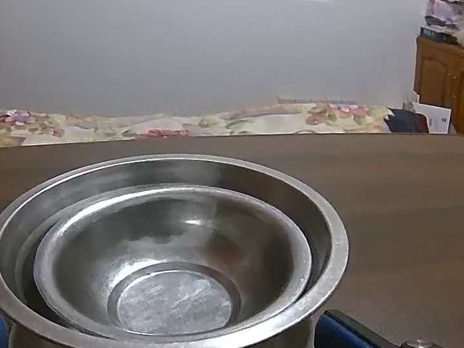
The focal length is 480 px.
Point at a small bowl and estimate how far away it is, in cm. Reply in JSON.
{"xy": [194, 261], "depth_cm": 26.6}
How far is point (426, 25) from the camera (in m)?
2.099
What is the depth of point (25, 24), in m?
2.119
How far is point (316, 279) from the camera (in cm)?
20.0
